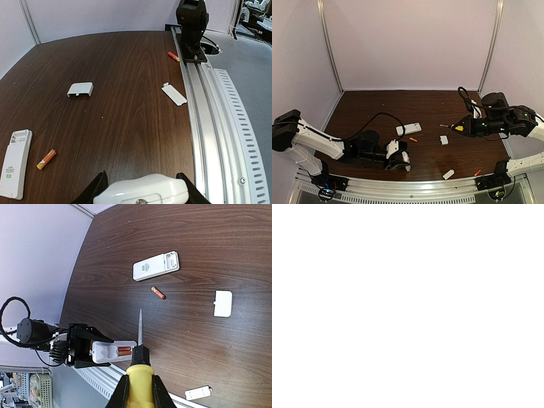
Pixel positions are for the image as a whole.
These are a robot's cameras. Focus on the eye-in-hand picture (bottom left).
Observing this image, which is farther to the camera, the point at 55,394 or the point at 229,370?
the point at 55,394

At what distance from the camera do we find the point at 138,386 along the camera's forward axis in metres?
0.075

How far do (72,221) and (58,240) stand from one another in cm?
15.9

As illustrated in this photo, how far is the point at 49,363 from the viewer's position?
0.707 meters

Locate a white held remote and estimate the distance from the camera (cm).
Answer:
(111, 352), 29.7 cm

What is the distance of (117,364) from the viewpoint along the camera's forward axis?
0.407m

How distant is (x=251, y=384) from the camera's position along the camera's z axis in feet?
0.636

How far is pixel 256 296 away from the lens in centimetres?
22.7

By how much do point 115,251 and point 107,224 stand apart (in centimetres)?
22.4

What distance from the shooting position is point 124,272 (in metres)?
0.467

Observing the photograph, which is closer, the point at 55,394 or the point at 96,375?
the point at 96,375

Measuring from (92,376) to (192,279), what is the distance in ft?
1.485

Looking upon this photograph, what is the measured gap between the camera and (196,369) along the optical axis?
0.899 feet

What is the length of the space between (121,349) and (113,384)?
0.167 metres

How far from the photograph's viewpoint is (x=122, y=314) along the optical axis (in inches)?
17.06

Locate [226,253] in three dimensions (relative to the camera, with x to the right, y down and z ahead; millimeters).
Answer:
(209, -122, 280)

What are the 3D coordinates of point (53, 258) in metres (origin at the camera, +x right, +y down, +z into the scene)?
(-0.462, -0.254, 0.666)

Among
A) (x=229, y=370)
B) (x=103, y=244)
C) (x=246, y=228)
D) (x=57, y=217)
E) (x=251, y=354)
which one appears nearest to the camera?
(x=251, y=354)
